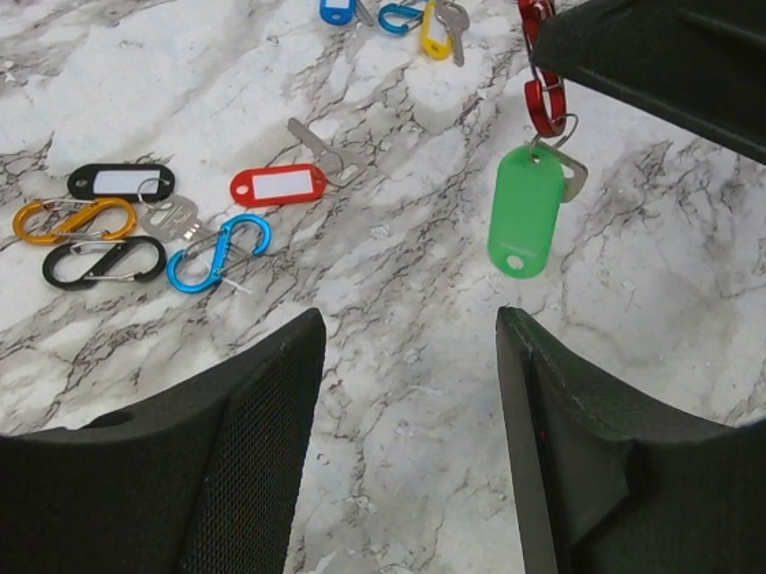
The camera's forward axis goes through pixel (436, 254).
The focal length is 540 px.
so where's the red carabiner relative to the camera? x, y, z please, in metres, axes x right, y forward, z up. (0.025, 0.143, 0.065)
